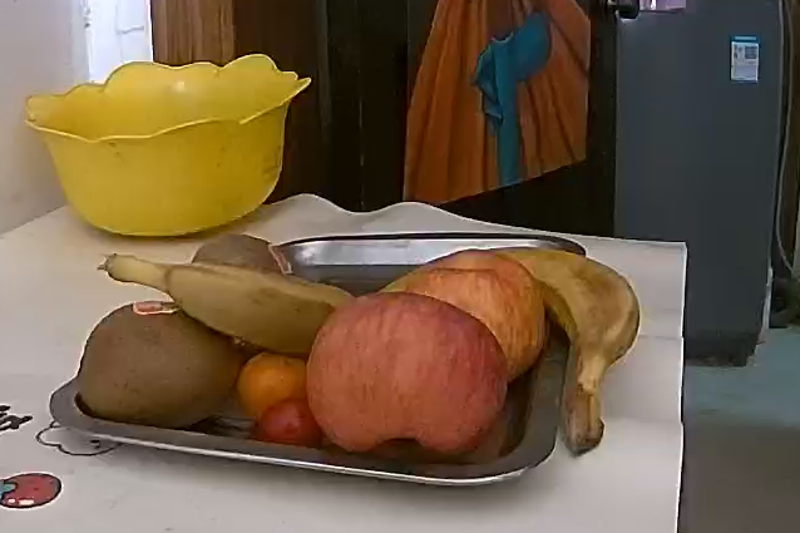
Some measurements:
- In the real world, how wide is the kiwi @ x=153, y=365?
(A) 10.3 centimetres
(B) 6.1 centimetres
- (B)
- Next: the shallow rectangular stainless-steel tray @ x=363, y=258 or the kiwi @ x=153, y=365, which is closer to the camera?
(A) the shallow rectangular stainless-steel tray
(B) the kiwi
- (B)
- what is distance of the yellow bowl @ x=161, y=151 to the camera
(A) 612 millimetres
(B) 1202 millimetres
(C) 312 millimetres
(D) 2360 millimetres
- (A)
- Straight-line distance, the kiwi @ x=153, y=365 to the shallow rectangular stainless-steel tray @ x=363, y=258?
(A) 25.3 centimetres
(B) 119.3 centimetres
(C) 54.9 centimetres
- (A)
